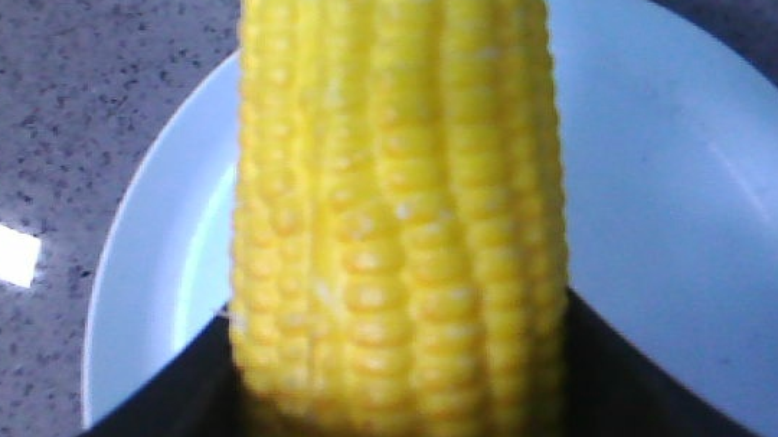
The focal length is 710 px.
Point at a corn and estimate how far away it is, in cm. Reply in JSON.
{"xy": [398, 305], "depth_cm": 7.9}
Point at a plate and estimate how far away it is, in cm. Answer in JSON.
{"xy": [712, 204], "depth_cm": 16.4}
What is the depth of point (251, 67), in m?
0.091
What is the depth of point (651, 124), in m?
0.169
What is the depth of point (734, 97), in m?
0.157
